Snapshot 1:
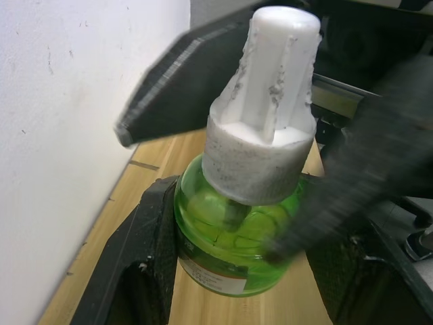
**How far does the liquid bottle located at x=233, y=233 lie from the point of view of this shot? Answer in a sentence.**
The camera is 6.7 centimeters from the liquid bottle located at x=233, y=233.

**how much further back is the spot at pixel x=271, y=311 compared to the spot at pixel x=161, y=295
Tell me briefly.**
20.4 centimeters behind.

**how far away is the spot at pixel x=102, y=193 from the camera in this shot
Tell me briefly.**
The depth is 36.5 centimeters.

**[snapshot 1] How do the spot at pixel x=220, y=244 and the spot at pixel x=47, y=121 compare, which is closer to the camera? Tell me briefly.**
Pretty sure it's the spot at pixel x=220, y=244.

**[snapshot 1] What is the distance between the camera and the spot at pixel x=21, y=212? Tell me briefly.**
About 22.9 centimeters.

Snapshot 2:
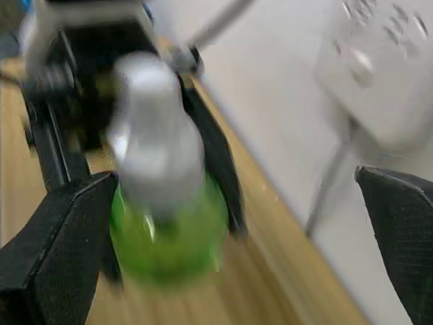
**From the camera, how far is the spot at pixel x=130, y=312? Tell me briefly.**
31.9 centimeters from the camera.

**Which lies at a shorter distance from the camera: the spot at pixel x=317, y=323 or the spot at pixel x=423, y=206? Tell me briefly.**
The spot at pixel x=423, y=206, by the look of it.

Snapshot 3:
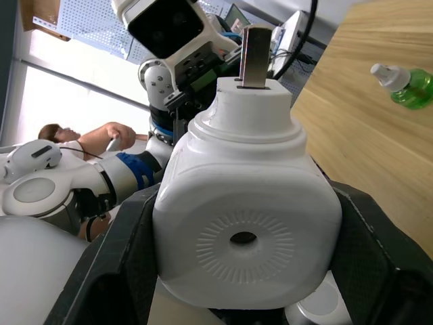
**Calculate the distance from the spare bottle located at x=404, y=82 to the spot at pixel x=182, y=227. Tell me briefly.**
Straight line: 36.7 centimeters.

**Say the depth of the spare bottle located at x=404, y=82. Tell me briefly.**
Roughly 32.3 centimeters.

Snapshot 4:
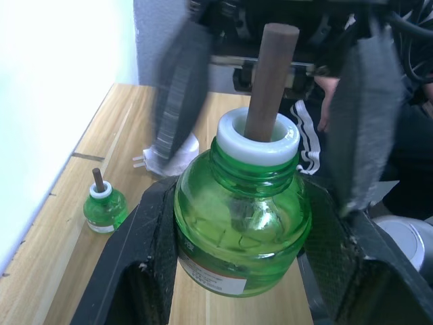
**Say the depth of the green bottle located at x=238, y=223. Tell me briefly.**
7.0 centimeters, roughly.

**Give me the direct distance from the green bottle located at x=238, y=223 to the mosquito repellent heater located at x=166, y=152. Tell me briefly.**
3.0 centimeters

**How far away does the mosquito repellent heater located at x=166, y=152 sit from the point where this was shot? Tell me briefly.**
Maybe 8.2 centimeters.

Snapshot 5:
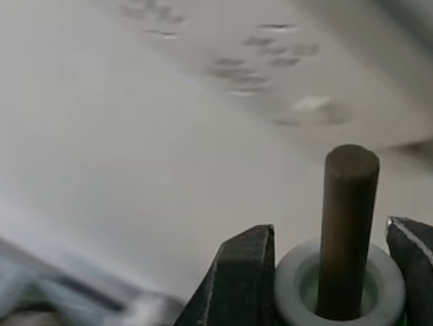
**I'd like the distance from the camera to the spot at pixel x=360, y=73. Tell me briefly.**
Estimated at 17.3 centimeters.

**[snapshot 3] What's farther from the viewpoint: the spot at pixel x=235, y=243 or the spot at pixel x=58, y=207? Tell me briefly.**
The spot at pixel x=58, y=207 is deeper.

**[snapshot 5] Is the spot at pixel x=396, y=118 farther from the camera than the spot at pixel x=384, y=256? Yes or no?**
yes

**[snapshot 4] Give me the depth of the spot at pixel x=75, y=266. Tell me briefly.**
Its depth is about 25.9 centimeters.

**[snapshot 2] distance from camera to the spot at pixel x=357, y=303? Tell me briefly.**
I'd estimate 34.1 centimeters.

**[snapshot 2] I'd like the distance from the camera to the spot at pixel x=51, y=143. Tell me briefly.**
Roughly 14.4 centimeters from the viewpoint.

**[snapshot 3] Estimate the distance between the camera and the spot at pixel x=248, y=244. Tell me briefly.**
Somewhere near 8.3 centimeters.

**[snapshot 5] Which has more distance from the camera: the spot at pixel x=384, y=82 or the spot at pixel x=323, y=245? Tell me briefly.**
The farther one is the spot at pixel x=384, y=82.

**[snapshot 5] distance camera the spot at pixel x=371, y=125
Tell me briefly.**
The spot at pixel x=371, y=125 sits about 19.4 centimeters away.

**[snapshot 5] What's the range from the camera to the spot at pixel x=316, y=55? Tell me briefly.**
17.5 centimeters or so.

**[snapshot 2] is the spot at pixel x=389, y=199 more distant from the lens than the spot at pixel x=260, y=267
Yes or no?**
no

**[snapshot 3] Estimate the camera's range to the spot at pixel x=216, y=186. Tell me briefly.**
Depth: 6.9 centimeters.

